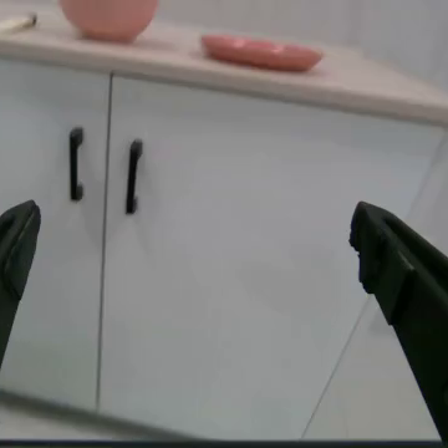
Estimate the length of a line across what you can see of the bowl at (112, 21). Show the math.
Actual span ≈ 10.9 cm
Opposite edges: (69, 21), (151, 21)
Apparent span = 151 − 69 = 82 px
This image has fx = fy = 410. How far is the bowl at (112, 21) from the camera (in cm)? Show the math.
Depth = focal length × actual span ÷ apparent span = 410 × 10.9 ÷ 82 = 54.5 cm
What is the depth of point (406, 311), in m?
0.094
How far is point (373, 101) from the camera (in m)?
0.431
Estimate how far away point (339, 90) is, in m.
0.434
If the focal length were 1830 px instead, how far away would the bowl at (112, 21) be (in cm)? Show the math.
Depth = focal length × actual span ÷ apparent span = 1830 × 10.9 ÷ 82 = 243.3 cm
